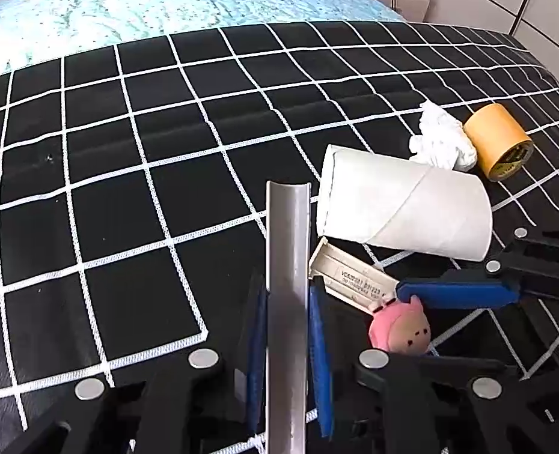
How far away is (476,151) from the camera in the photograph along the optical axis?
239 millimetres

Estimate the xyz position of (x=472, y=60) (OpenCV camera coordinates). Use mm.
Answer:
(236, -198, 370)

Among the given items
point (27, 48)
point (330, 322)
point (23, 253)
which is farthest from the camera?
point (27, 48)

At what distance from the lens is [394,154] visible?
0.809 ft

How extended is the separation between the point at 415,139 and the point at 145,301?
7.48 inches

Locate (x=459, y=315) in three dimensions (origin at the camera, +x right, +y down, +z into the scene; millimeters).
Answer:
(98, 50, 182)

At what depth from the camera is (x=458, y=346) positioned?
172 millimetres

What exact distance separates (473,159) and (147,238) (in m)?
0.212

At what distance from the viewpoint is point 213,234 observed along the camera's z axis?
0.616ft

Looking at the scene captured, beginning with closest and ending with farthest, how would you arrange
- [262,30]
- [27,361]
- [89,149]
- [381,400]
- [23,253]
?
[381,400]
[27,361]
[23,253]
[89,149]
[262,30]

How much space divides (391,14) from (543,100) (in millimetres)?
1082

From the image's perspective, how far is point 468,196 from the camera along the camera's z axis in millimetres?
190

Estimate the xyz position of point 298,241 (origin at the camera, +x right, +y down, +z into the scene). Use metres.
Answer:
(0.006, 0.004, 0.115)

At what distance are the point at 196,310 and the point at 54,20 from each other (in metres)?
1.156

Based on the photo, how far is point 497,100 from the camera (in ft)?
1.073

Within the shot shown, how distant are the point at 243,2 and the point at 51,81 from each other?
0.975m

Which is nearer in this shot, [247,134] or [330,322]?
[330,322]

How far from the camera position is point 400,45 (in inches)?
13.86

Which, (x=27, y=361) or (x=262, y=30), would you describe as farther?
(x=262, y=30)

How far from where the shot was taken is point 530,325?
18.4cm

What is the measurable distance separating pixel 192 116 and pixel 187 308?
13.3 centimetres

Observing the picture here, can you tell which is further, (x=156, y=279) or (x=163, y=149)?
(x=163, y=149)

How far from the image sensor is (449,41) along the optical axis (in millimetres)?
389
